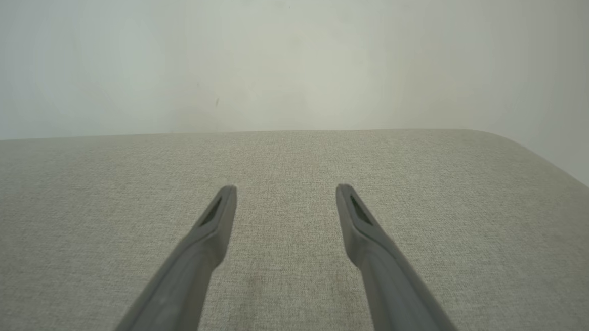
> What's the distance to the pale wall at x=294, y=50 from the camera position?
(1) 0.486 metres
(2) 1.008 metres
1
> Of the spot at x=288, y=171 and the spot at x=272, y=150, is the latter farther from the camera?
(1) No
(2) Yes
2
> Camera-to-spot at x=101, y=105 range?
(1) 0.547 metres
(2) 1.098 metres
1
